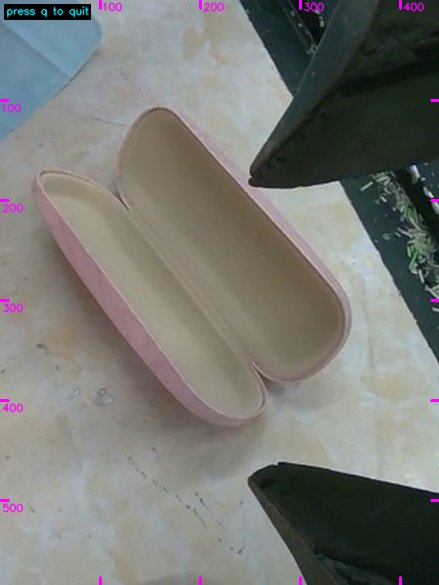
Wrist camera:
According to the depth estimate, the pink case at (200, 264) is 30.4 cm from the camera.
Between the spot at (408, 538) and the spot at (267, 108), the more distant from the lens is the spot at (267, 108).
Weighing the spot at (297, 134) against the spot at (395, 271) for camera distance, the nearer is the spot at (297, 134).
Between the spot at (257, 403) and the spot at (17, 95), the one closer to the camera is the spot at (257, 403).
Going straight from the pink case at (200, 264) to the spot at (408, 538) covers 21.8 cm.
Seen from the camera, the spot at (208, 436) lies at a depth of 26.8 cm.
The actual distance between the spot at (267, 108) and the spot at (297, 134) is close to 25.8 cm.
